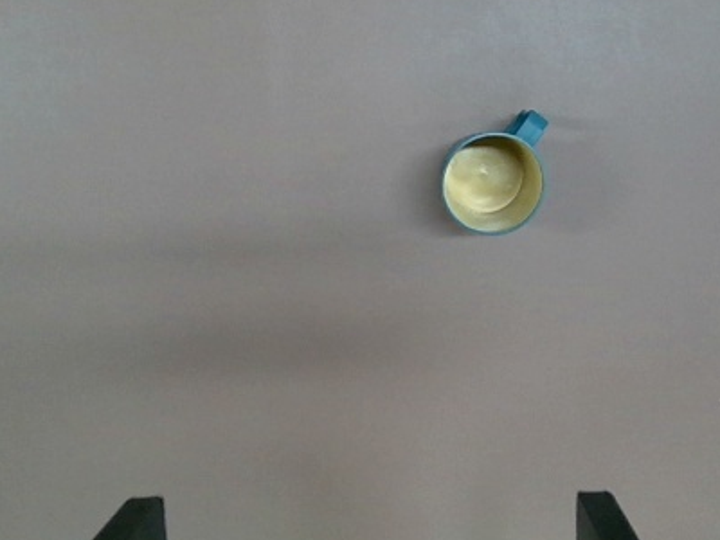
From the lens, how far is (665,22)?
585mm

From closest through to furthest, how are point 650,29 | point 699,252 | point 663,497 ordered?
point 650,29, point 699,252, point 663,497

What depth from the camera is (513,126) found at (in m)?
0.613

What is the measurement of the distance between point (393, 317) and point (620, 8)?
1.141ft

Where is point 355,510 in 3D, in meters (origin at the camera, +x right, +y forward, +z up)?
(-0.003, 0.721, -0.246)

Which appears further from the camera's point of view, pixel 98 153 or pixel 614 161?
pixel 98 153

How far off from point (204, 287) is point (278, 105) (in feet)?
0.615

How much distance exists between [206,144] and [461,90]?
23.9cm

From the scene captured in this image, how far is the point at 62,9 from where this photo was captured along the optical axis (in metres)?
0.637

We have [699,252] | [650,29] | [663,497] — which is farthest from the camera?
[663,497]

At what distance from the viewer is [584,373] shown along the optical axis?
664 mm

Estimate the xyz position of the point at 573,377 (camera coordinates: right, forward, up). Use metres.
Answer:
(0.208, 0.666, -0.104)

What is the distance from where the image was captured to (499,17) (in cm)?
59.9

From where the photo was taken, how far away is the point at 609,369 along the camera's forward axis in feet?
2.168

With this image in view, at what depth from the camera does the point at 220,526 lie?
0.740 metres

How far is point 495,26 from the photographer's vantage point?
1.974ft

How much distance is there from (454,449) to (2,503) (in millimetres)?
474

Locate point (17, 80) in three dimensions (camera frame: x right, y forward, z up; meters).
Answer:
(-0.312, 0.656, 0.174)

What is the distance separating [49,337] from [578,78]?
56.3 cm

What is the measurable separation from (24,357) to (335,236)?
0.336 metres

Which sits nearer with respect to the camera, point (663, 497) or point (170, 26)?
point (170, 26)

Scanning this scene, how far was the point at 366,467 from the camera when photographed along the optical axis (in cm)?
70.9

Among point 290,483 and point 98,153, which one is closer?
point 98,153
